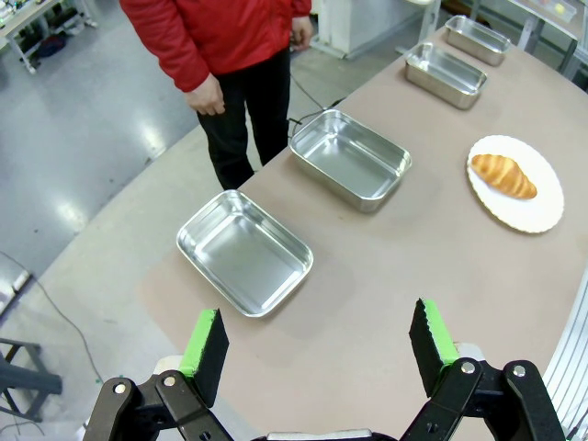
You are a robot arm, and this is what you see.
At which pixel can you see the bread, and how far away, in cm? If something is missing from the image, reply 'can't see it'.
Answer: <503, 175>, 50.7 centimeters
Locate the plate and estimate the distance from the camera (cm). If something is missing from the image, reply 'can't see it'.
Answer: <524, 210>, 51.1 centimeters
